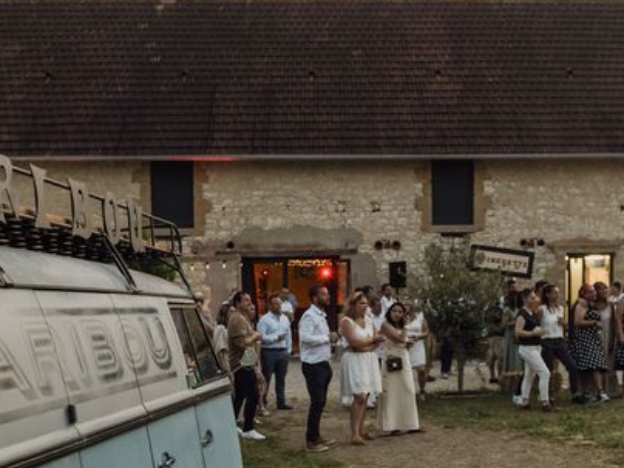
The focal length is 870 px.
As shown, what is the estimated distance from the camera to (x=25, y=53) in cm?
2311

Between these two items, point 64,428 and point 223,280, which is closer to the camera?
point 64,428

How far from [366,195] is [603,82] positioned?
24.7ft

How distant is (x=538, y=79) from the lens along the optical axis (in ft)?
78.4

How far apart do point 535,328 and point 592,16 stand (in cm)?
1570

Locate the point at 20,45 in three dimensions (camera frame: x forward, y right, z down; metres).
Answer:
(23.34, -7.77, -5.03)

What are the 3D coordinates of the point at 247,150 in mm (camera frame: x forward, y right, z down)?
(21311, -1561, -2025)

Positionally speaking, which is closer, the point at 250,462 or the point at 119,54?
the point at 250,462

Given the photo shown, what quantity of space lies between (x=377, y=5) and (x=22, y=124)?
34.7 ft

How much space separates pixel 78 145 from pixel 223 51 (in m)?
4.98

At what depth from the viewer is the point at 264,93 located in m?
22.7

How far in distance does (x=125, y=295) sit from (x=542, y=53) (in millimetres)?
22229

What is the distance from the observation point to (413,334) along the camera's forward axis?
14.1m

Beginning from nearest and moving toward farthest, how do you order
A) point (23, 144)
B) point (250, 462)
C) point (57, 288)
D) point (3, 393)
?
point (3, 393), point (57, 288), point (250, 462), point (23, 144)

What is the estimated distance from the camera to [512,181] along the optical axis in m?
22.4

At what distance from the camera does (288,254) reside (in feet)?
71.1

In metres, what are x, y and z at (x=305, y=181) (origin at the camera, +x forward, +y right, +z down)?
(21.81, -0.18, -1.30)

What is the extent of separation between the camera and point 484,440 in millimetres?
10798

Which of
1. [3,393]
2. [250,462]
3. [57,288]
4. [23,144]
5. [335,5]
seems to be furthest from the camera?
[335,5]

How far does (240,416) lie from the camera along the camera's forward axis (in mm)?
12531

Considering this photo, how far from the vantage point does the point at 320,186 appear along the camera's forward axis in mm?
21828

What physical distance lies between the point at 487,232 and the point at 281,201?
5256mm

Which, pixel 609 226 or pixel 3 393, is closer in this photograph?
pixel 3 393
